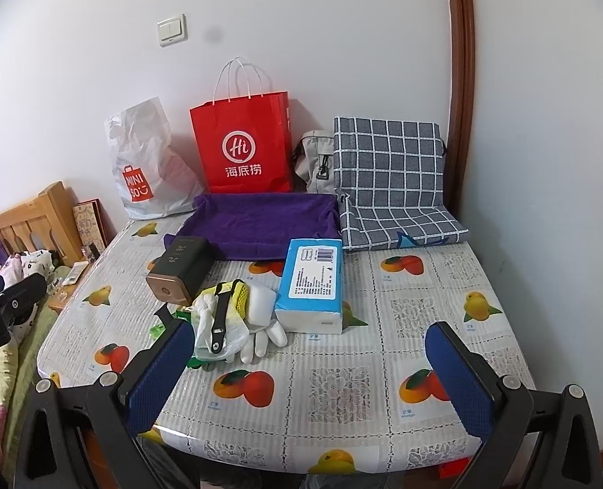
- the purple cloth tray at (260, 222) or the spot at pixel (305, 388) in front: spot at pixel (305, 388)
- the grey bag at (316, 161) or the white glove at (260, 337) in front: white glove
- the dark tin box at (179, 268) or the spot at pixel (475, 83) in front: dark tin box at (179, 268)
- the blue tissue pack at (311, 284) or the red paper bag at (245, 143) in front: blue tissue pack
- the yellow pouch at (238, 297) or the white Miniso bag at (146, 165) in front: yellow pouch
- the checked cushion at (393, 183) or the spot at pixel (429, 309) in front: spot at pixel (429, 309)
